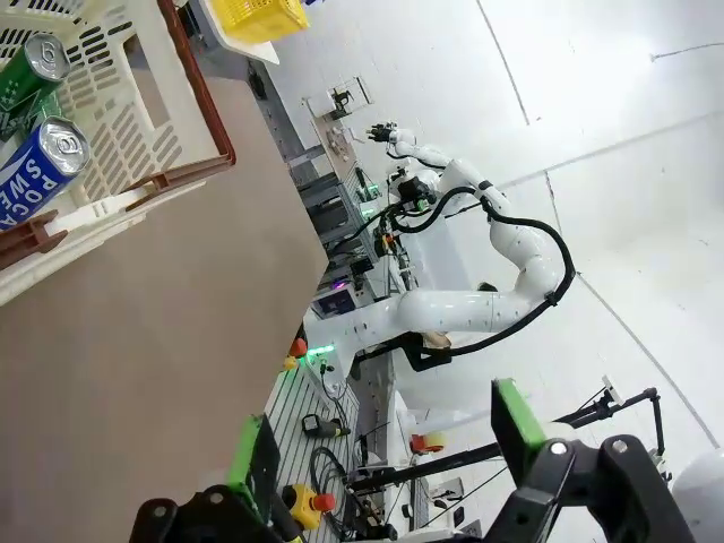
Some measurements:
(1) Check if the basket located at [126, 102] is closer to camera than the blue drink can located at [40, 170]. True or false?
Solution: false
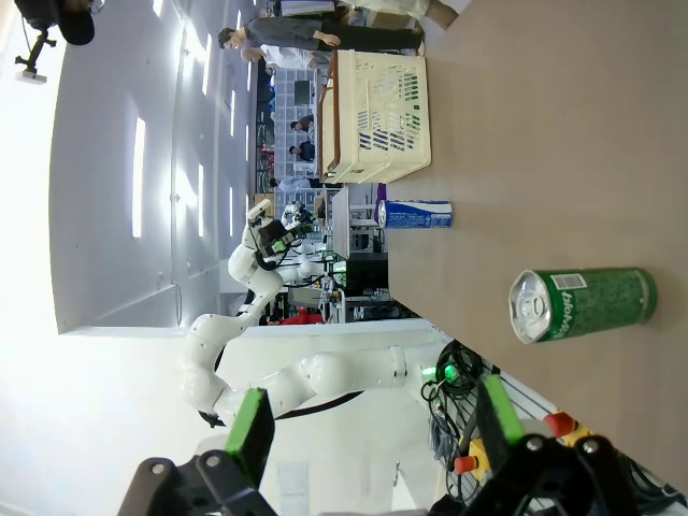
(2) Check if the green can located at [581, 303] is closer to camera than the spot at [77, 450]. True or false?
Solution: true
